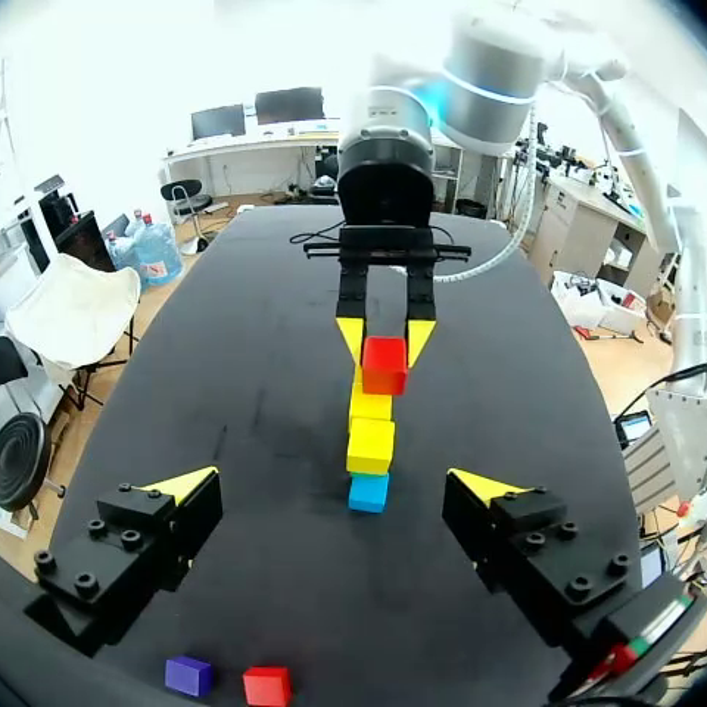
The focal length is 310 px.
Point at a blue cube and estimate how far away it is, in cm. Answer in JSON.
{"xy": [370, 489], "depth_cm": 23.9}
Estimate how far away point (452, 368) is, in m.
0.363
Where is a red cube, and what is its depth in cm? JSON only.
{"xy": [383, 352], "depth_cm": 21.6}
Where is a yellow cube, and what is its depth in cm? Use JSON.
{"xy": [370, 449], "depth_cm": 20.4}
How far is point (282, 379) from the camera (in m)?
0.358
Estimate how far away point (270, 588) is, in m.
0.207
